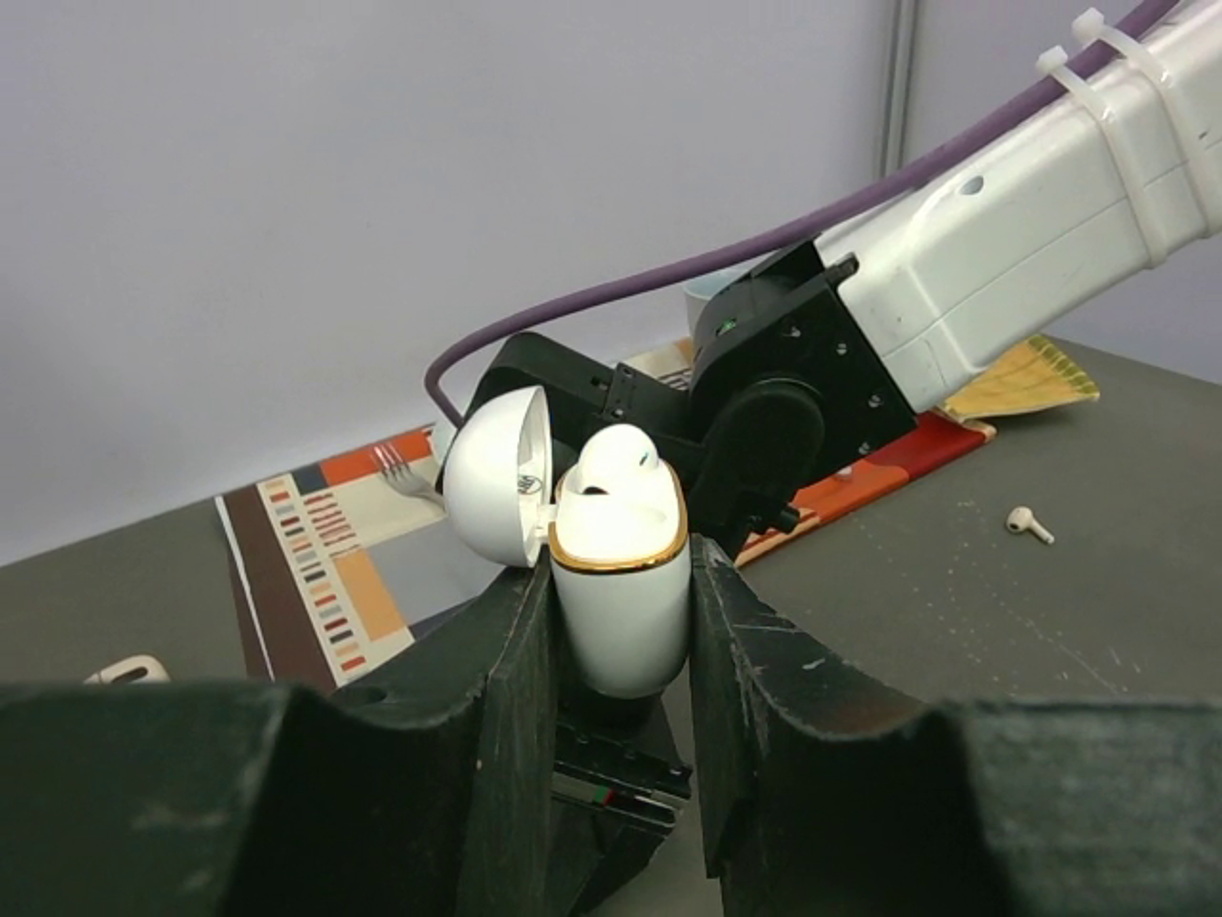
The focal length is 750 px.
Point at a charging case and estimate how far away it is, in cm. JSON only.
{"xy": [613, 530], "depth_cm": 11.6}
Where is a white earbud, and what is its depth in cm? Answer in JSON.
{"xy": [1020, 520], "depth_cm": 50.6}
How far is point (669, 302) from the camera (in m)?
0.86
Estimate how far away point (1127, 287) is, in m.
0.75
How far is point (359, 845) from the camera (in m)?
0.05
